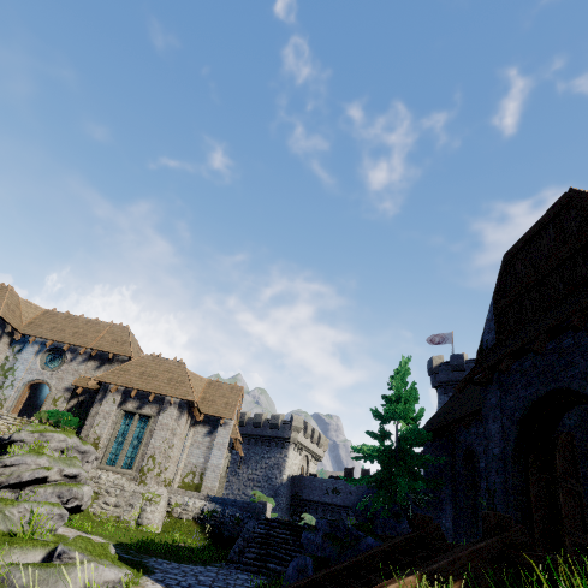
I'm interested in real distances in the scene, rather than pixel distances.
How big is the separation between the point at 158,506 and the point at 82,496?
615cm

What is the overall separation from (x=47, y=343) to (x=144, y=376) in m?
9.05

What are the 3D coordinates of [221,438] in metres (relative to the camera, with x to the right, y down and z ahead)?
(-5.26, 10.62, 27.08)

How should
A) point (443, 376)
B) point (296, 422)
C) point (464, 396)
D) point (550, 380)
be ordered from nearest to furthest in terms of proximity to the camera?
point (550, 380) → point (464, 396) → point (443, 376) → point (296, 422)

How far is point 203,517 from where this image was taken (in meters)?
22.0

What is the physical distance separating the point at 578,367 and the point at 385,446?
12060 millimetres

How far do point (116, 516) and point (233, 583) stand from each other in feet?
46.4

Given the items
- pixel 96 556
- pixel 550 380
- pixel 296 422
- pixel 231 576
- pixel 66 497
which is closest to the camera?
pixel 96 556

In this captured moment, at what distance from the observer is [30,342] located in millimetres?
28740

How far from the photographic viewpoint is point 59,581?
702 centimetres

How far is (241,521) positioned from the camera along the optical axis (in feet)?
66.1

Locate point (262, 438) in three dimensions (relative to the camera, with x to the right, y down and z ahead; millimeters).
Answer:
(-4012, 18638, 47623)

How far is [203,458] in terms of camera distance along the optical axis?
26.4 meters

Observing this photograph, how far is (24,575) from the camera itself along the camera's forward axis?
694 centimetres

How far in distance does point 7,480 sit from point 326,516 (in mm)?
34353

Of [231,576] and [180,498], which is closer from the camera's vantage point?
[231,576]

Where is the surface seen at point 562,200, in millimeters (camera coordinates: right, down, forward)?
(7322, -2485, 10899)

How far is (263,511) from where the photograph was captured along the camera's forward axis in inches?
671

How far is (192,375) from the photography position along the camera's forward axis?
98.1 ft

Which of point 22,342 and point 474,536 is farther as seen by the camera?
point 22,342

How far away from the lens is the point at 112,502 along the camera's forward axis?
21464 mm

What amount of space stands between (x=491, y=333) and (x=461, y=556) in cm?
848

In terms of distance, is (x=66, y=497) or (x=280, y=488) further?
(x=280, y=488)
